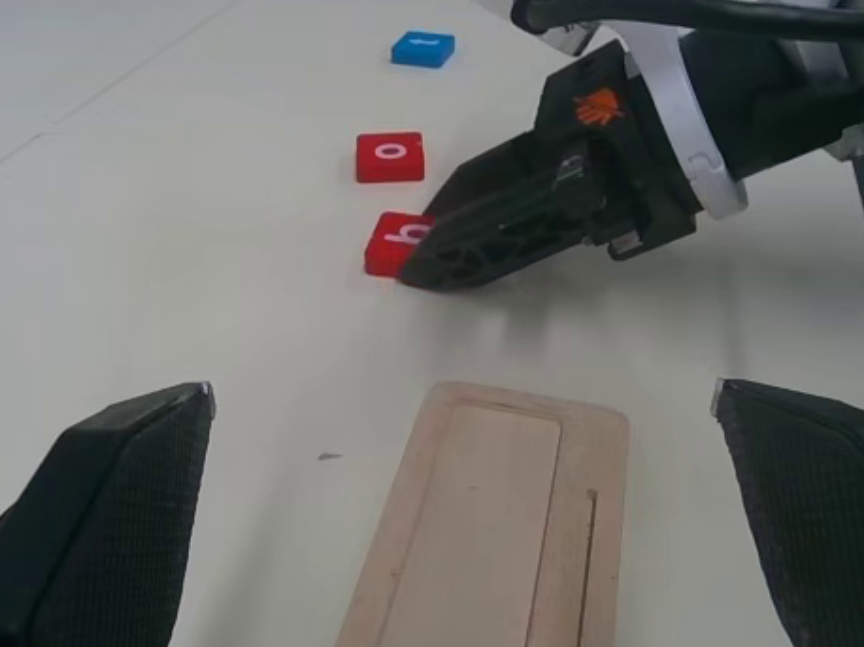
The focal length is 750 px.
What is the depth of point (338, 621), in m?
0.176
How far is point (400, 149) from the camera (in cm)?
33.6
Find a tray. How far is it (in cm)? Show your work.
Position in the image: (491, 561)
Edges: (358, 584), (614, 602)
Apparent size = √((614 − 358)² + (602 − 584)²) = 257 px
Actual size ≈ 6.0 cm
Distance = focal length × actual size ÷ apparent size = 750 × 6.0 ÷ 257 = 17.5 cm
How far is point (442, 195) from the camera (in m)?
0.272
